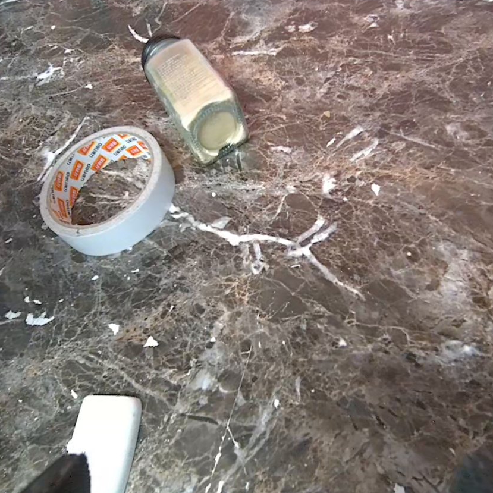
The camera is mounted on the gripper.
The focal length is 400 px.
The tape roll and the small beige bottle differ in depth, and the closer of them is the small beige bottle.
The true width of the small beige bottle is 42 mm.
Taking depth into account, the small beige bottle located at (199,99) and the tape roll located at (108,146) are 89 mm apart.
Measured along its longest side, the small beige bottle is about 105 mm.
